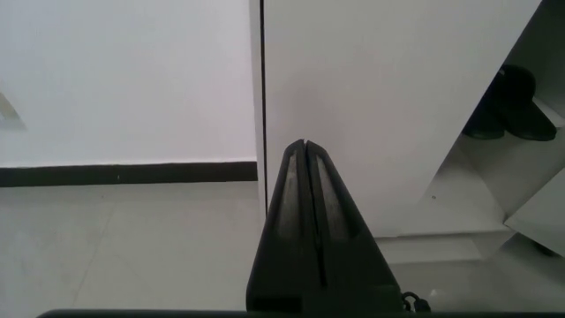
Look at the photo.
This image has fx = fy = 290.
direct distance the point at <470, 202>–the point at <426, 154> (cm) ... 36
the point at <382, 53> depth (cm) ... 31
depth to the point at <162, 58> (cm) ... 62
viewer distance to the point at <470, 202> (cm) ... 68
the point at <426, 154> camera range (cm) ... 42
camera depth of the point at <172, 92> (cm) ... 68
camera range to the point at <91, 207> (cm) ... 82
